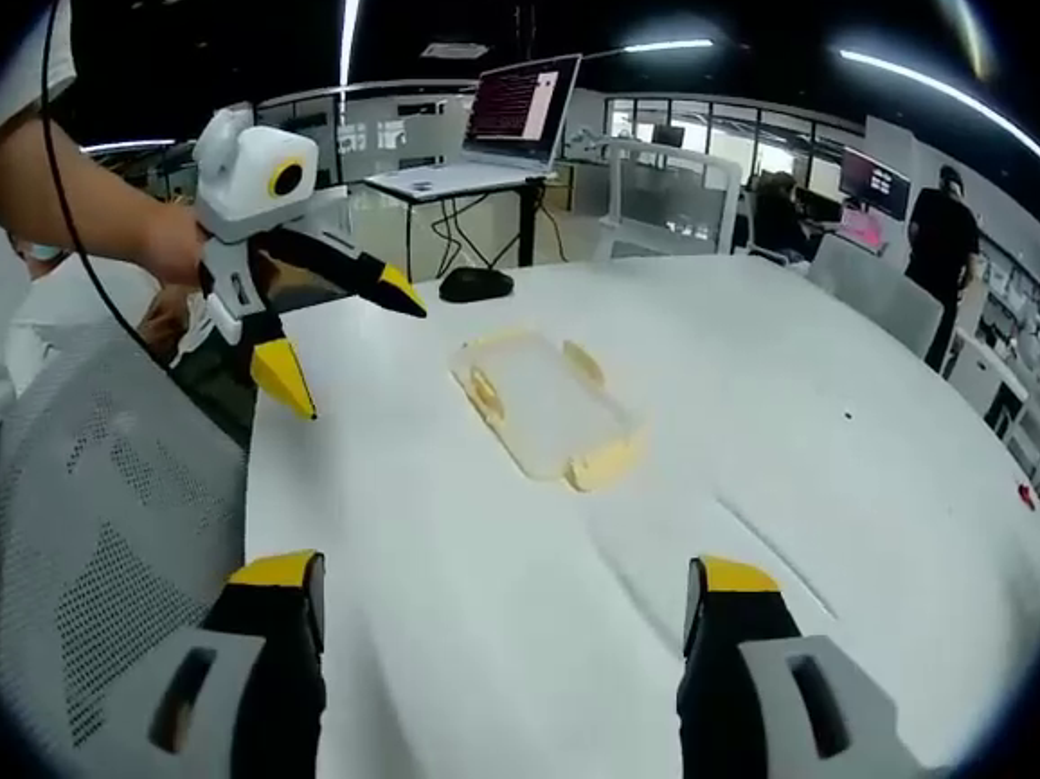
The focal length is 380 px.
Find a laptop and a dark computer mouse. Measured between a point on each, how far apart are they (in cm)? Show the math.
Laptop: at (522, 99), depth ≈ 60.2 cm
Dark computer mouse: at (466, 285), depth ≈ 49.7 cm
Gap in the image plane ≈ 43.3 cm
Depth gap = 60.2 - 49.7 = 10.5 cm
Total distance = √(gap in the image plane² + depth gap²) = √(43.3² + 10.5²) = 44.6 cm
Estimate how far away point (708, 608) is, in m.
0.07
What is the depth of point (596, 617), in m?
0.17
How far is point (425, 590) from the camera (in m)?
0.19
